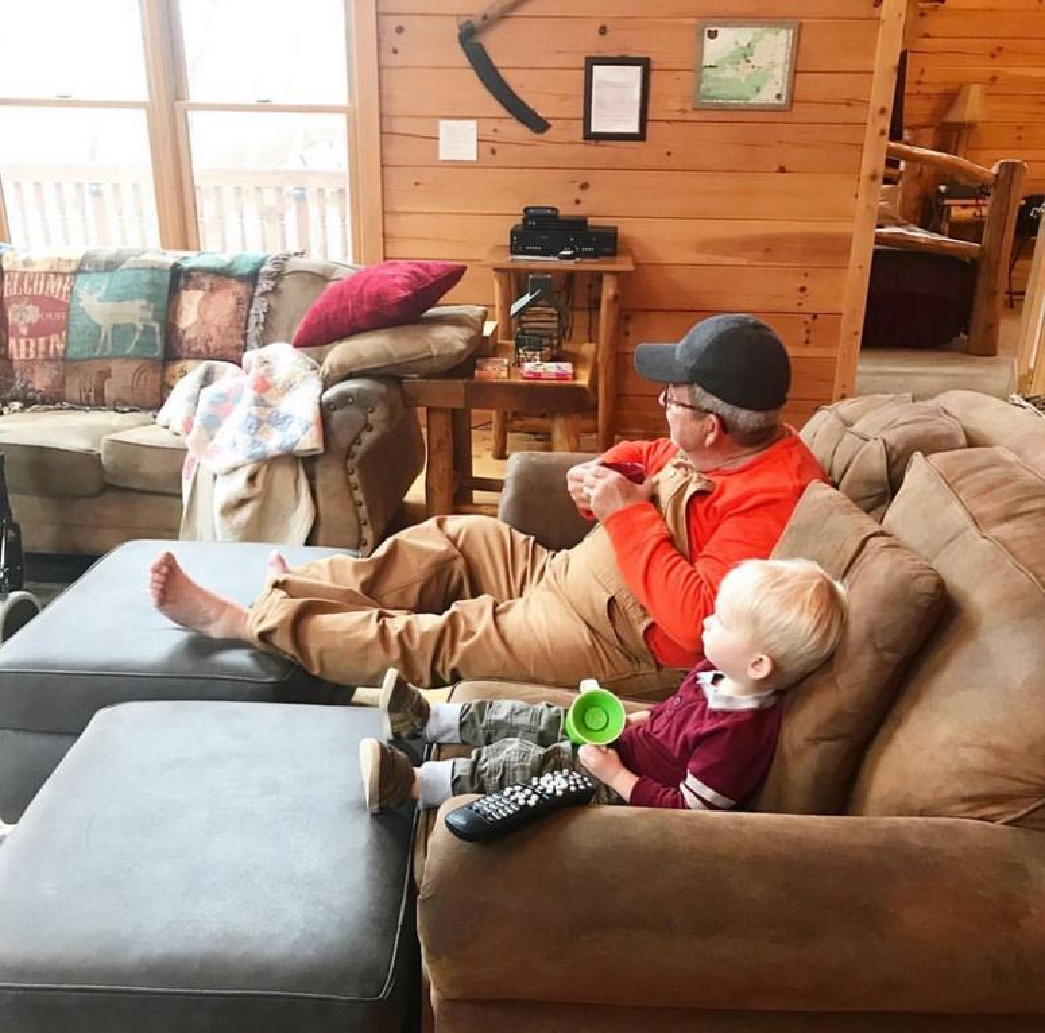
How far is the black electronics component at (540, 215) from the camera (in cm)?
381.1
